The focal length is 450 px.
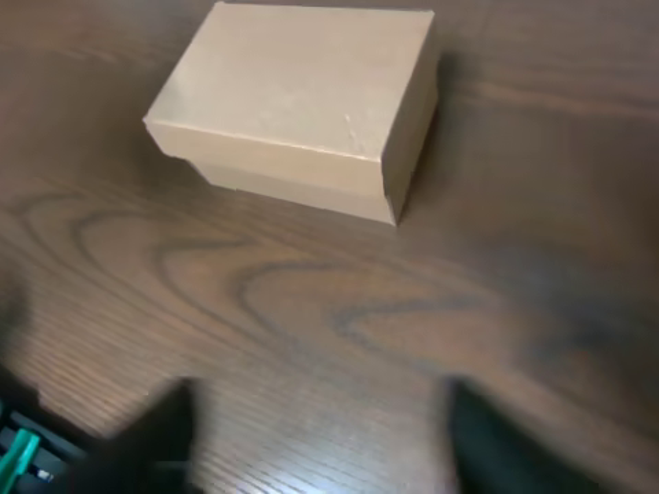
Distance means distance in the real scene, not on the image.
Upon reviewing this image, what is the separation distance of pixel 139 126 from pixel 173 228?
14.9cm

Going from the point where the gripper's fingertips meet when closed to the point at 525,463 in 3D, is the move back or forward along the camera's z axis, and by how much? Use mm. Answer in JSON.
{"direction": "back", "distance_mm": 33}

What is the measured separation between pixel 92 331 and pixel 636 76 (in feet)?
1.728

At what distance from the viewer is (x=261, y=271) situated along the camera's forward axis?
388 millimetres

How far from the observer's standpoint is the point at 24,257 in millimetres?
464

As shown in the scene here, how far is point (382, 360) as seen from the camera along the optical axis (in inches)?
13.19

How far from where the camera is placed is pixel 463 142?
389 millimetres

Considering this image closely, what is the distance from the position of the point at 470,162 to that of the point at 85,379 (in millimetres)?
386

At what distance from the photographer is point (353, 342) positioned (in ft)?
1.134

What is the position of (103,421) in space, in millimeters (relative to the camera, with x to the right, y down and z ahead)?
(-191, 148, 371)

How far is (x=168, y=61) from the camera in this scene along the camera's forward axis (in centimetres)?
52.7

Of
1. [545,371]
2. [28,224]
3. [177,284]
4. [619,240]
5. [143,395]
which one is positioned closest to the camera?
[545,371]

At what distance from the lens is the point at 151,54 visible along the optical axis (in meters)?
0.539

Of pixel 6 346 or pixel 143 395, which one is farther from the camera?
pixel 6 346

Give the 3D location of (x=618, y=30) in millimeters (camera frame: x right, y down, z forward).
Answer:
(255, -191, 394)

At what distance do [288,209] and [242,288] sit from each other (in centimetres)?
8.3

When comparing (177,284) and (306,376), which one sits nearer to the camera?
(306,376)

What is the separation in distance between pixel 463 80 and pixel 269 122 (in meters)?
0.205

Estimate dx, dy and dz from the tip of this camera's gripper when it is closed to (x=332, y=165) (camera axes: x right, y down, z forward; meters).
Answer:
(0.004, -0.090, 0.207)

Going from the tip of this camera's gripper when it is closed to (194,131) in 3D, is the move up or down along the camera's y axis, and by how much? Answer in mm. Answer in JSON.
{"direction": "up", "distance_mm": 121}

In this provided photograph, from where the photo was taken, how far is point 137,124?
0.498 metres

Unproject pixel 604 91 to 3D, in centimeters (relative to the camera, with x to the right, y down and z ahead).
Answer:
(23.1, -13.1, 37.5)

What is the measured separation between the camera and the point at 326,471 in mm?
315

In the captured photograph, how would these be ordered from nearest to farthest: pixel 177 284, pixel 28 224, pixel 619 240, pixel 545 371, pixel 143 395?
pixel 545 371 → pixel 619 240 → pixel 143 395 → pixel 177 284 → pixel 28 224

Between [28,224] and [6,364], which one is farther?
[28,224]

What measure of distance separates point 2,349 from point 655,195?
58.7 centimetres

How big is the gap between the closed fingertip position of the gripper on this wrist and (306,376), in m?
0.258
